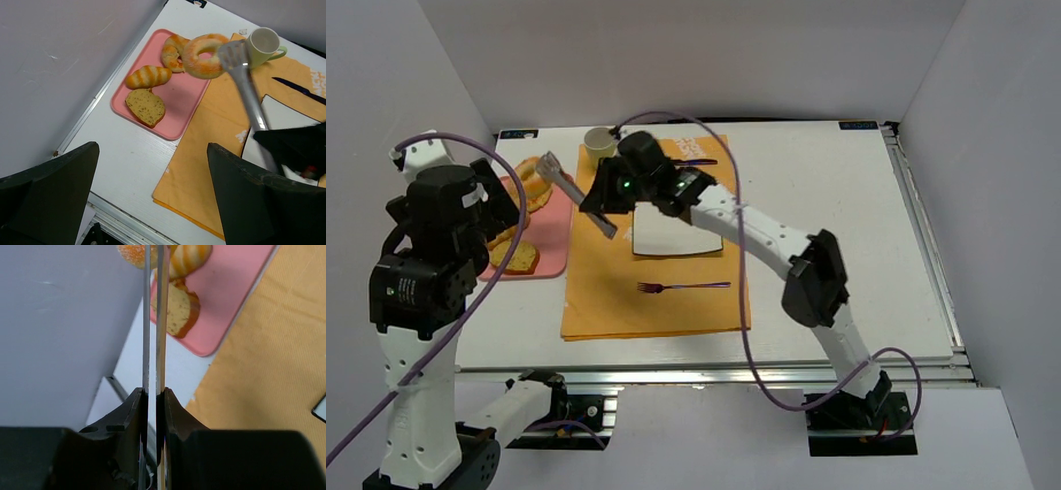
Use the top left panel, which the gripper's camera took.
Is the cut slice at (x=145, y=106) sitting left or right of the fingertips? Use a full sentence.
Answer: Compared with the jaws, the cut slice at (x=145, y=106) is off to the left.
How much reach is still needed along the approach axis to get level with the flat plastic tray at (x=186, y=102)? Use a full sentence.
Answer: The forward distance from the fingertips along the gripper's axis to the flat plastic tray at (x=186, y=102) is 33.0 cm.
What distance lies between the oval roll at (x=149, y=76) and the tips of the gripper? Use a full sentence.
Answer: From the fingertips, the distance to the oval roll at (x=149, y=76) comes to 42.7 cm.
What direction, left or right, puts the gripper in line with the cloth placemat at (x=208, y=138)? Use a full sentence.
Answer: To center on the cloth placemat at (x=208, y=138), the arm must translate right.
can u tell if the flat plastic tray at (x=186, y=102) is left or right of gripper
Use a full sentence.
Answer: To reach the flat plastic tray at (x=186, y=102), the hand has to go right.
